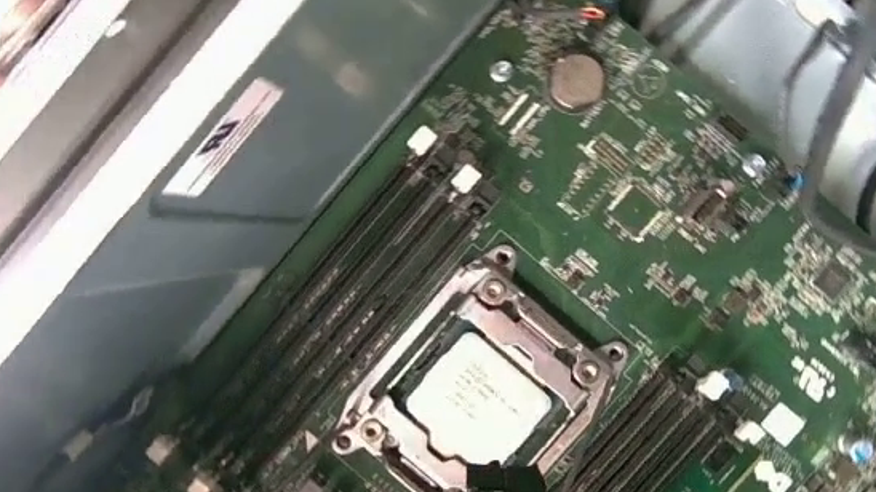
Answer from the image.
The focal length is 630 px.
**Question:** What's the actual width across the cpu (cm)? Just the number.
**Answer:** 4.5

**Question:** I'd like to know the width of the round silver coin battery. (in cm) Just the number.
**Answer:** 2.1

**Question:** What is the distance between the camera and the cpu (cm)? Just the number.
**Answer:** 23.6

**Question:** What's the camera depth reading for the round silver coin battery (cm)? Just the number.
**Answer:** 23.4

